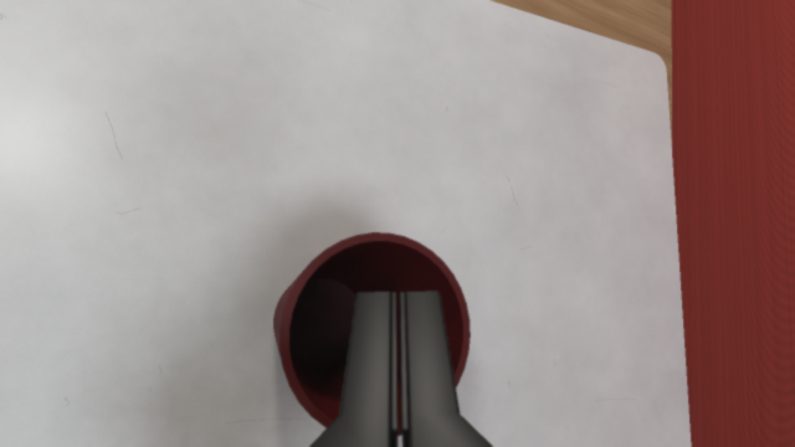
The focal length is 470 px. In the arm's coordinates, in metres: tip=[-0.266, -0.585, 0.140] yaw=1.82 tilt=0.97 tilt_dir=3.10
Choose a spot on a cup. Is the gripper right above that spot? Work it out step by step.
Cup: pixel (334, 312)
Going straight down, the gripper lands at: (307, 302)
Error right in the image ≈ 0.014 m
Error up in the image ≈ -0.006 m
Image right, in the arm's axes = (cos(yaw), sin(yaw)) = (cos(1.82), sin(1.82)) = (-0.247, 0.969)
Image up, in the arm's axes = (-sin(yaw), cos(yaw)) = (-0.969, -0.247)
Move = error right × image right + error up × image up = 0.014 × (-0.247, 0.969) + (-0.006) × (-0.969, -0.247) = (0.002, 0.015) m
Goal = tip + move = (-0.266, -0.585) + (0.002, 0.015) = (-0.264, -0.570) m
Distance to move = √(0.002² + 0.015²) = 0.015 m
Lined up (within 0.02 m)? 0.015 < 0.02, so yes
